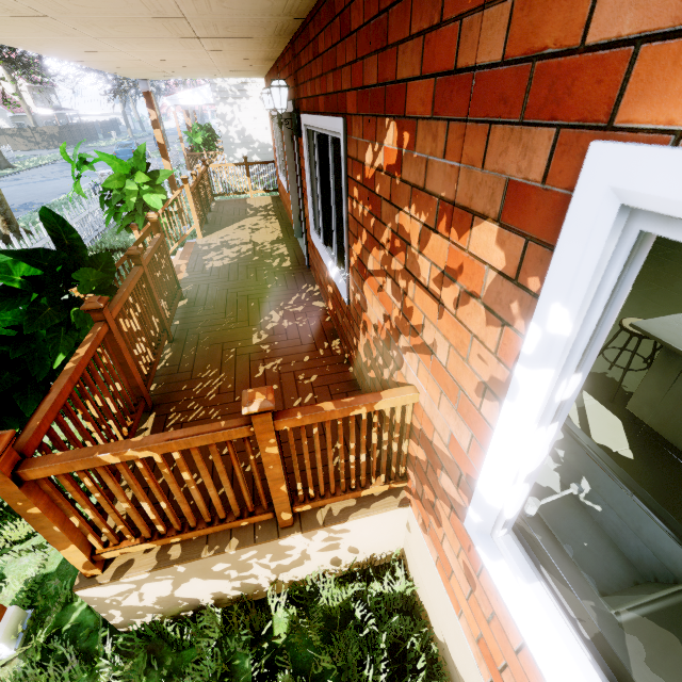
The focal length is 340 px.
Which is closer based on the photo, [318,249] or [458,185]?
[458,185]

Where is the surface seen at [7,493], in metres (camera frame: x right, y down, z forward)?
(-1.44, 0.66, 1.48)

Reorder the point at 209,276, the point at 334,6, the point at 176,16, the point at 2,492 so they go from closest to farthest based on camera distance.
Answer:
the point at 2,492, the point at 334,6, the point at 176,16, the point at 209,276

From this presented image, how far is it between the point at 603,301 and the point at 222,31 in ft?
14.2

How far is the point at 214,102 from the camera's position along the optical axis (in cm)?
1506

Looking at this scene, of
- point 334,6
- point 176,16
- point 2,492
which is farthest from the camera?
point 176,16

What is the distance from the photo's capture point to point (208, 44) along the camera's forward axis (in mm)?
3986

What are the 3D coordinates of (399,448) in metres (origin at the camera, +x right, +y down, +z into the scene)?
(0.39, 0.71, 2.27)

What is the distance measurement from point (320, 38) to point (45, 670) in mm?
4790

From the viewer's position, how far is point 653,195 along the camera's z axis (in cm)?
56

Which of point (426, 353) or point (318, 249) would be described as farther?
point (318, 249)

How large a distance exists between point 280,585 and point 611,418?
9.49 ft

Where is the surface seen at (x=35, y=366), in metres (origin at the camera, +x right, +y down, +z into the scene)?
(-2.60, 0.21, 2.90)

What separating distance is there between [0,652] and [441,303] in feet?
11.7

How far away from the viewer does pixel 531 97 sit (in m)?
0.80

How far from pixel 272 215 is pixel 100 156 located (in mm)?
3455

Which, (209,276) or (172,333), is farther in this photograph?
(209,276)

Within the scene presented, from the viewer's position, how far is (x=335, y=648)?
87.6 inches

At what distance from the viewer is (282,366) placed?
11.4ft

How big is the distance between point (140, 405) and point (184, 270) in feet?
11.6

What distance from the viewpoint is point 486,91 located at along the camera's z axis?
939 millimetres

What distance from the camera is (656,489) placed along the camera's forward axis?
2273 millimetres

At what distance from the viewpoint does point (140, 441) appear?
1559 mm
